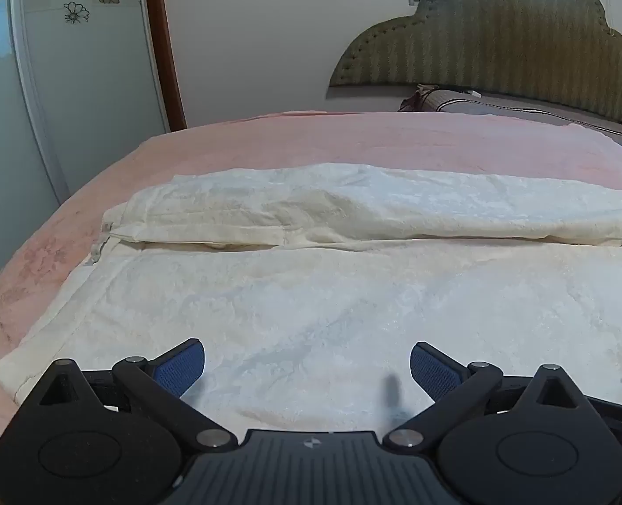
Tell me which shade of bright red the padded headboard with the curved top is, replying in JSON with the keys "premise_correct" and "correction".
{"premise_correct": false, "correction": "The headboard is not bright red; it is a striped olive-brown."}

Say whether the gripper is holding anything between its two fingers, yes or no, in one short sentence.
No, the gripper's fingers are open and empty.

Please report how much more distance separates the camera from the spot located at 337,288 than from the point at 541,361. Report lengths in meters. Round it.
about 0.07 meters

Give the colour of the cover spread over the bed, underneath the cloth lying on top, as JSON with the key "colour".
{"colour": "pink"}

